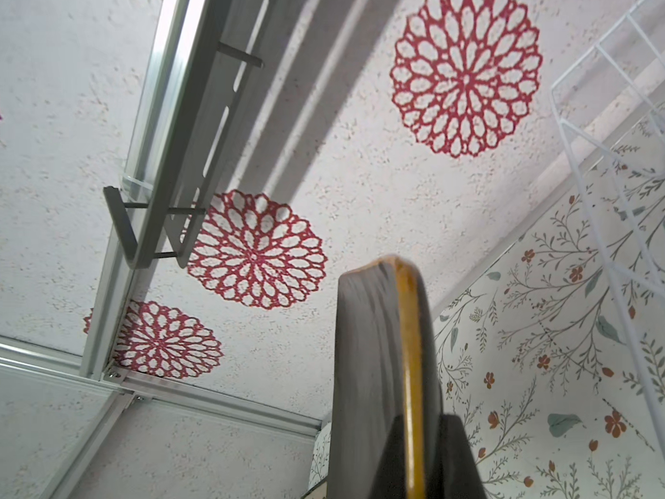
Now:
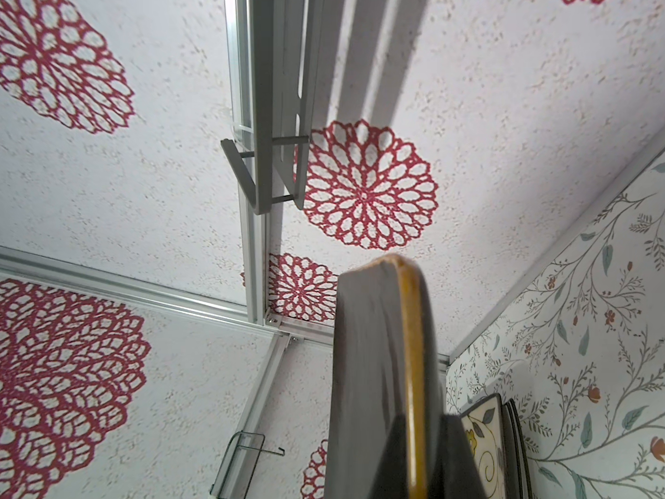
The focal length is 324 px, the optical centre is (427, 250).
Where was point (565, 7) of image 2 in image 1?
[433, 155]
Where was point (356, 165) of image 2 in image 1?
[250, 229]
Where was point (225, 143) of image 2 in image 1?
[108, 190]
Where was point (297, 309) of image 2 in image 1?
[150, 363]
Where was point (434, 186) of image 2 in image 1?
[323, 258]
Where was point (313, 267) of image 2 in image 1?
[181, 319]
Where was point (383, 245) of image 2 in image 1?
[266, 305]
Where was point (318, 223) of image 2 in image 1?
[198, 276]
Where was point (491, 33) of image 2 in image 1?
[381, 157]
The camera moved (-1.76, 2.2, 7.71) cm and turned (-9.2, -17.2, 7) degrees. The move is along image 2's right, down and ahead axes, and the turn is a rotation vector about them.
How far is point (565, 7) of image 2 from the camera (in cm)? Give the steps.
Match in image 1: (433, 155)
Lens distortion: small, but non-square pixels can throw off triangulation
Depth by eye ≈ 29.6 cm
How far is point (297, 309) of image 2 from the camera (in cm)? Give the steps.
Match in image 1: (150, 363)
Lens distortion: small, but non-square pixels can throw off triangulation
Depth by eye ≈ 67.4 cm
